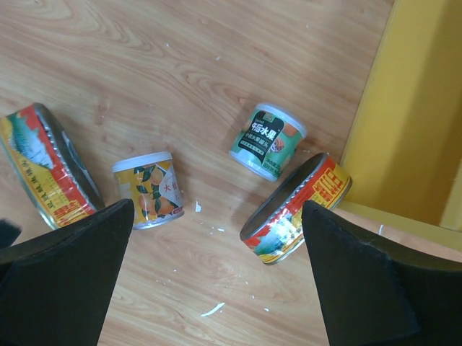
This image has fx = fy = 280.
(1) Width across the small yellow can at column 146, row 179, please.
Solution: Probably around 2.3 in.
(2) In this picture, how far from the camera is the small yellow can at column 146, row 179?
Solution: The camera is 11.4 in from the small yellow can at column 146, row 179.
